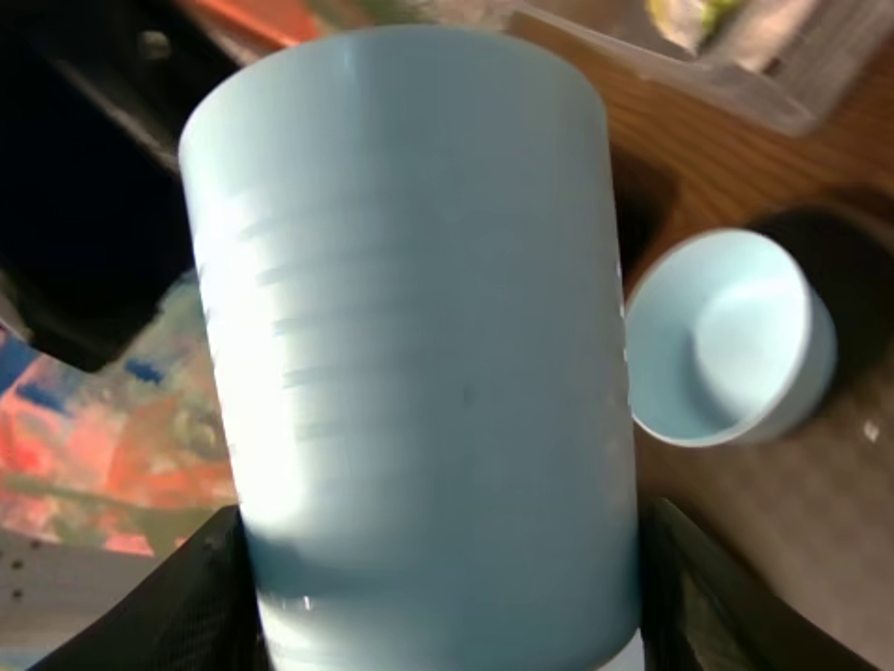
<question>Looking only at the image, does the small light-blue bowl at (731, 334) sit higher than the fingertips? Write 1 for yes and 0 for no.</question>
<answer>1</answer>
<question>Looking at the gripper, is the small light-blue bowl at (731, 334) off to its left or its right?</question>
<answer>right</answer>
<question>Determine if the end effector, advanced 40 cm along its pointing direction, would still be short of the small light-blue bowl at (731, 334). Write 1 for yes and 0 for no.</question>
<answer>0</answer>
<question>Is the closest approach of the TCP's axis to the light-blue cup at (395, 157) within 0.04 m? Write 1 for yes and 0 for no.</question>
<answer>0</answer>
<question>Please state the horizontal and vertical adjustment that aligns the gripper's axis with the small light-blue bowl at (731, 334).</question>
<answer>right 16.0 cm, down 7.8 cm</answer>
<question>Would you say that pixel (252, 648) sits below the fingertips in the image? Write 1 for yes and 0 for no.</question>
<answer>1</answer>
